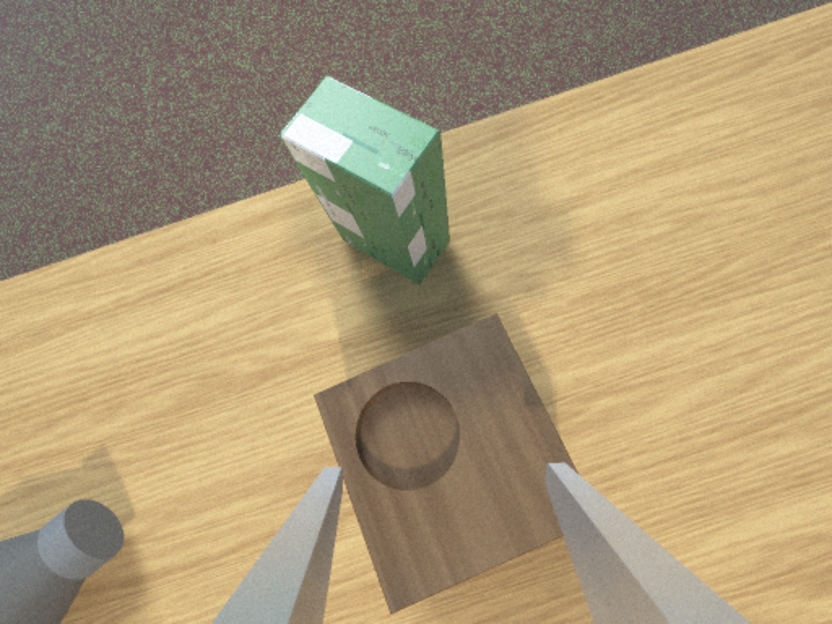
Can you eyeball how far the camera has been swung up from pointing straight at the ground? 17°
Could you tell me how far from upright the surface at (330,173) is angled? 1°
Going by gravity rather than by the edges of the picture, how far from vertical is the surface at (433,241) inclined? 0°
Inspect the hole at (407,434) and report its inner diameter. 0.038 m
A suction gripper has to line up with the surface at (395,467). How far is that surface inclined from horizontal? 0°
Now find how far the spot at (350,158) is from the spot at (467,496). 0.124 m
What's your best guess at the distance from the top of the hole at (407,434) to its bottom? 0.008 m
